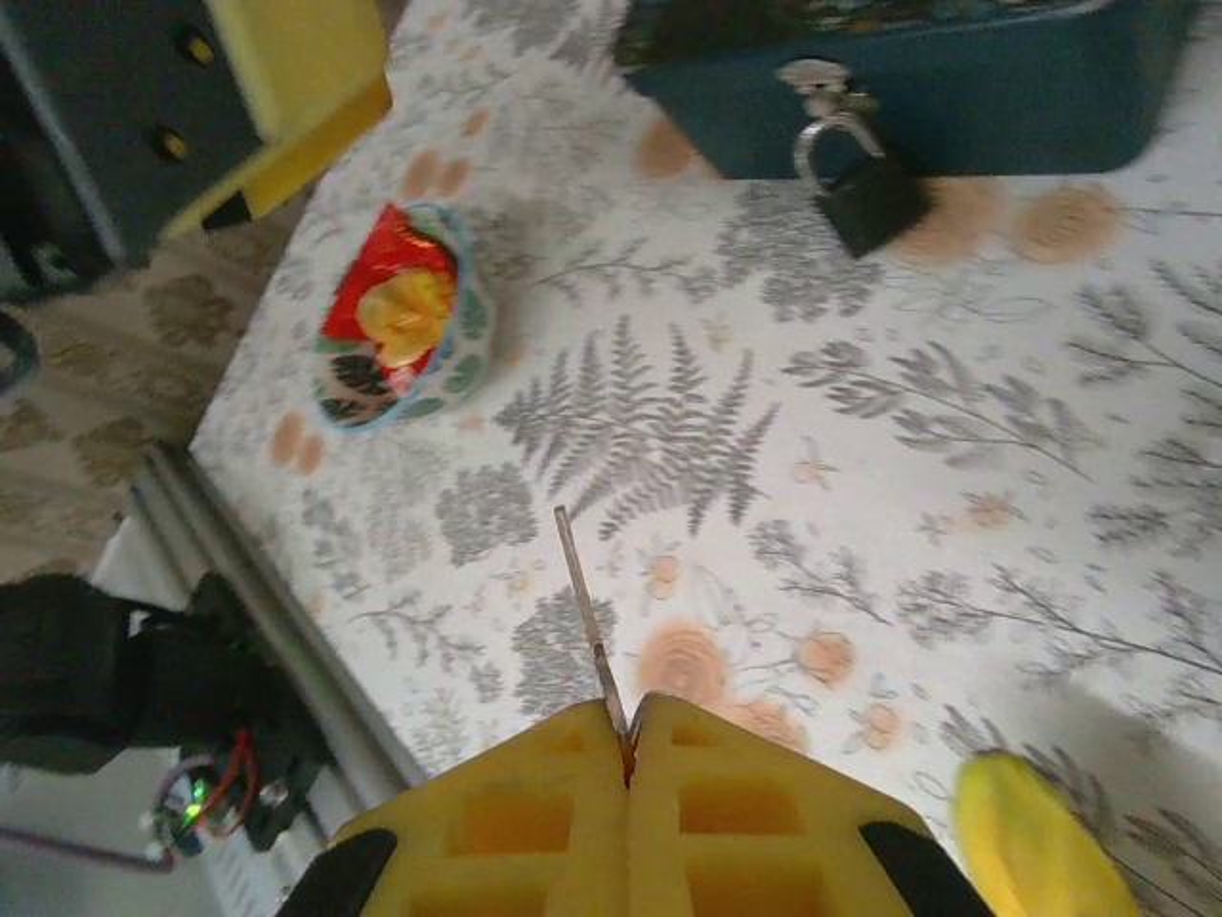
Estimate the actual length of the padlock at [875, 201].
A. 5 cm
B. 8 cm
A.
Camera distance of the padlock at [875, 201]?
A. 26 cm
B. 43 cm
A.
